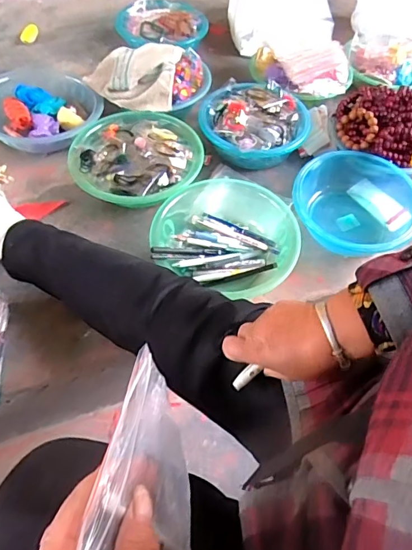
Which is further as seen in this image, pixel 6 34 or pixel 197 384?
pixel 6 34

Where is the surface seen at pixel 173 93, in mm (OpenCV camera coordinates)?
(-66, -381, 896)

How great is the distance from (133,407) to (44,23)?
1.365 metres

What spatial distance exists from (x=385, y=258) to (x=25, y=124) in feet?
2.589

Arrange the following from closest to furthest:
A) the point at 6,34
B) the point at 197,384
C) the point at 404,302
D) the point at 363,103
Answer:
the point at 404,302 < the point at 197,384 < the point at 363,103 < the point at 6,34

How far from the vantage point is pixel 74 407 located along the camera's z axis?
29.62 inches

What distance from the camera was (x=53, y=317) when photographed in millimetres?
711

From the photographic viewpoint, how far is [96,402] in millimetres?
760

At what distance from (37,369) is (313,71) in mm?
780

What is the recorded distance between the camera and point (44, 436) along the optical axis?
2.568 feet

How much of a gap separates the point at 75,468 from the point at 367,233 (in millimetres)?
616

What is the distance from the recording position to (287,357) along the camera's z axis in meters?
0.421

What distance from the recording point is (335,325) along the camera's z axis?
0.405 meters

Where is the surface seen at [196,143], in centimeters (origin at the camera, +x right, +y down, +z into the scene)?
(-1.7, -26.3, 86.0)

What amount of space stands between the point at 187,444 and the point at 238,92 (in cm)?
68.3

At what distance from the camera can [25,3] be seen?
50.96 inches

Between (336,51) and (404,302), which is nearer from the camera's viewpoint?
(404,302)

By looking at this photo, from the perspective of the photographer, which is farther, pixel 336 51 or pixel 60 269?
pixel 336 51

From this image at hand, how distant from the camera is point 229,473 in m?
0.760

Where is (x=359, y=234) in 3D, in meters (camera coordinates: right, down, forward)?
(0.287, -0.076, 0.796)

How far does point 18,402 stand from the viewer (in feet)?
2.216

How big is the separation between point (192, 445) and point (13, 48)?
1047mm

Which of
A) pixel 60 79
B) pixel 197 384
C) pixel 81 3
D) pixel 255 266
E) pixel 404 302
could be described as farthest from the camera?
pixel 81 3
